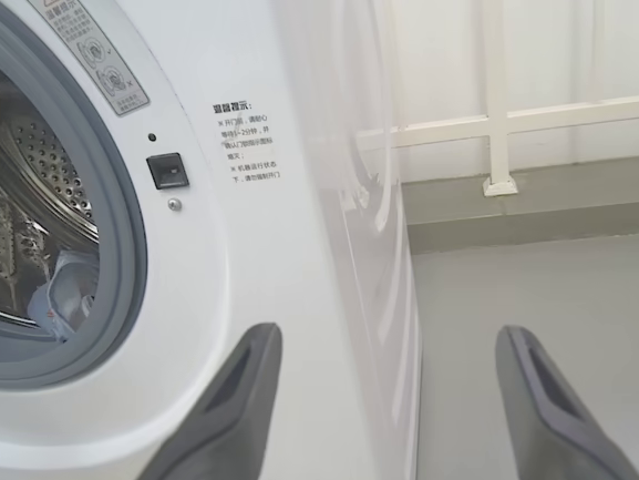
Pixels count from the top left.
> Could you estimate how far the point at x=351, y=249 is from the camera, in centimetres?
39.6
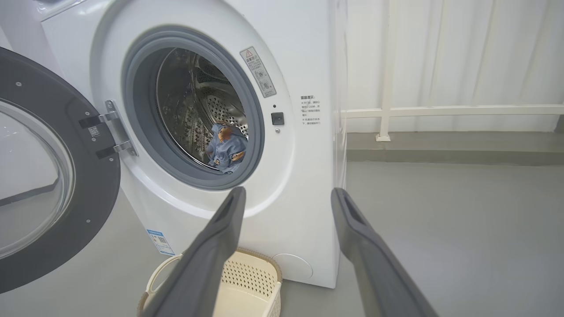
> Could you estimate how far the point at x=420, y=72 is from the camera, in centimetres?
105.7
